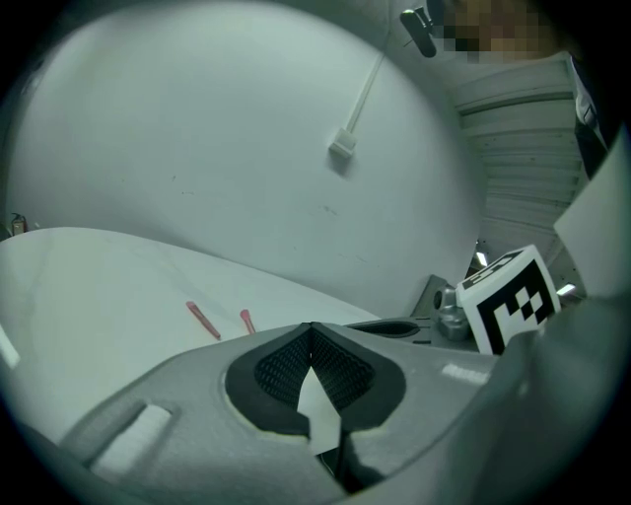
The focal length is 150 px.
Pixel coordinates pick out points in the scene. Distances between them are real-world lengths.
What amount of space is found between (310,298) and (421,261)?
32.71 inches

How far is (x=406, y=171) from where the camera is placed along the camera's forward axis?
0.662 metres

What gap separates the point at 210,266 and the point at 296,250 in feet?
1.015

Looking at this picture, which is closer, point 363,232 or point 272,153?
point 272,153

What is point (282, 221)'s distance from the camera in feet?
1.762

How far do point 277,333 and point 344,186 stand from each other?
0.605 metres

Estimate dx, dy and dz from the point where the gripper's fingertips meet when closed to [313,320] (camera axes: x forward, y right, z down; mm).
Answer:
(272, -8, 136)

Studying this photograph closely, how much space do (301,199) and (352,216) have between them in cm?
23.5

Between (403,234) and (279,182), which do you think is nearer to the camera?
(279,182)

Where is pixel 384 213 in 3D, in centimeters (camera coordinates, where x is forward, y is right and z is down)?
(67.4, 34.5, -18.0)

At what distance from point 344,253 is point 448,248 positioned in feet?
3.356

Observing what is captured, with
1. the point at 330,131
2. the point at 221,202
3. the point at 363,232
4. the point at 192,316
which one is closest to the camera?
the point at 192,316

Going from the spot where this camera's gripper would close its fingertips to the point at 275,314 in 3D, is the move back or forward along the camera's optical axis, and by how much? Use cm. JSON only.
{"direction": "forward", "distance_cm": 23.1}

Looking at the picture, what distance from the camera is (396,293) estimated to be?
0.858 meters

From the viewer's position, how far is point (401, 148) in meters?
0.621

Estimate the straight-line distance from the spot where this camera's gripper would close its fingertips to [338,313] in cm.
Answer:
41.1

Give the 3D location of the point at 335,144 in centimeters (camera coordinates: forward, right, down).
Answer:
(48.3, 8.4, -39.5)

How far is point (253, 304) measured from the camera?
341 millimetres

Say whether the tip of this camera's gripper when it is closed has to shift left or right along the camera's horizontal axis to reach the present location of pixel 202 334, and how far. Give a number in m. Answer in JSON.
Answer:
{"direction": "left", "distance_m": 0.189}

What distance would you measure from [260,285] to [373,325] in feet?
1.232

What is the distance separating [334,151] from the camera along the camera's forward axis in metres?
0.524

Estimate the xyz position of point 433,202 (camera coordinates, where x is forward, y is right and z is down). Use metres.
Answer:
(0.789, 0.779, -0.311)

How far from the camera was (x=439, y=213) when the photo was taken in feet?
2.737

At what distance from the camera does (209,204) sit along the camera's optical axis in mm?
441

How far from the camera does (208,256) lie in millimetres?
455

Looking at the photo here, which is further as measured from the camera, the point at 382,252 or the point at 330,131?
the point at 382,252

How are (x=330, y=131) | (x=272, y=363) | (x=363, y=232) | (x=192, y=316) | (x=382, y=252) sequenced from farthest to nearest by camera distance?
(x=382, y=252)
(x=363, y=232)
(x=330, y=131)
(x=192, y=316)
(x=272, y=363)
